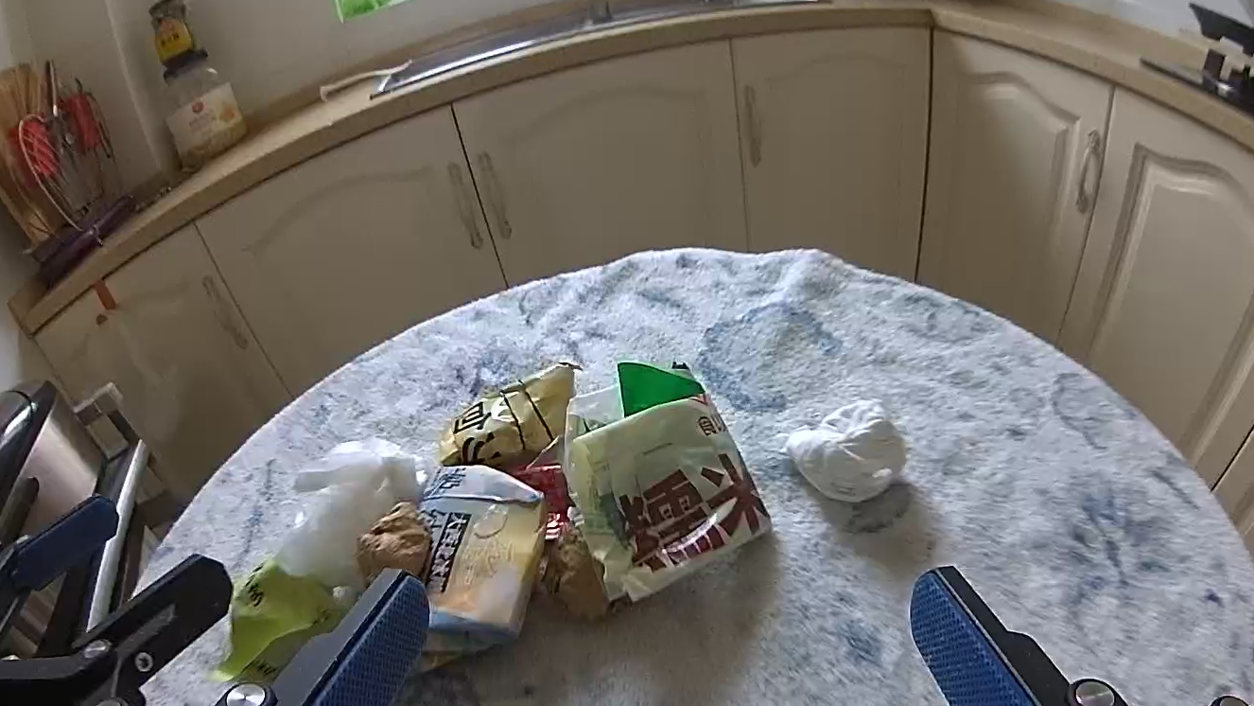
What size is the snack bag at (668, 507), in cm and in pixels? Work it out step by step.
Real span ≈ 5.3 cm
Edge pixels: (632, 414), (693, 569)
Apparent span = √((693 − 632)² + (569 − 414)²) = 167 px
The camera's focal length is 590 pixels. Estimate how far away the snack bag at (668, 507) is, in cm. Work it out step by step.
Depth = focal length × real span ÷ apparent span = 590 × 5.3 ÷ 167 = 18.7 cm
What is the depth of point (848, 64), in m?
0.824
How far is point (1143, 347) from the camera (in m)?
0.672
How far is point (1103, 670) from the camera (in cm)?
13.8
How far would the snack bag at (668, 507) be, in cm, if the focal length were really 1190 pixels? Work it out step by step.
Depth = focal length × real span ÷ apparent span = 1190 × 5.3 ÷ 167 = 37.8 cm
